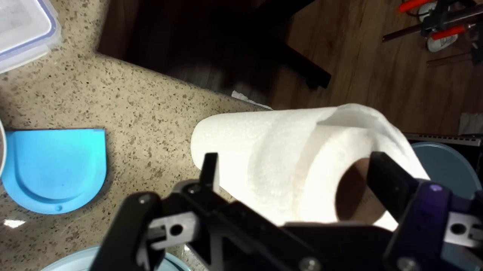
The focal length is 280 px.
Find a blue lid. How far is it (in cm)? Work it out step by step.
Pixel: (56, 166)
Opposite edges: (52, 130), (55, 213)
Apparent size = √((55 − 52)² + (213 − 130)²) = 83 px
True size ≈ 10.1 cm
Depth = focal length × true size ÷ apparent size = 280 × 10.1 ÷ 83 = 34.1 cm
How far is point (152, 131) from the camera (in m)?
0.380
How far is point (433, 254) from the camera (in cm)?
7.3
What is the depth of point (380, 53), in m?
1.624
